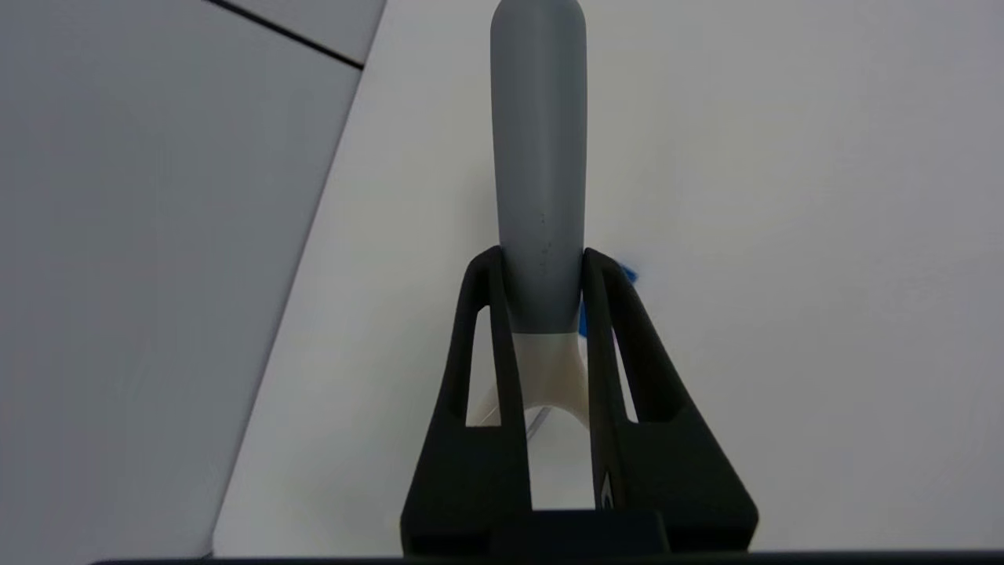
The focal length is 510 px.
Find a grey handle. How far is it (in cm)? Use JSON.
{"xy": [538, 26], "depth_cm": 10.2}
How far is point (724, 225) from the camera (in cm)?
23.3
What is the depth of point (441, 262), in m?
0.300
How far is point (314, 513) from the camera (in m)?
0.362
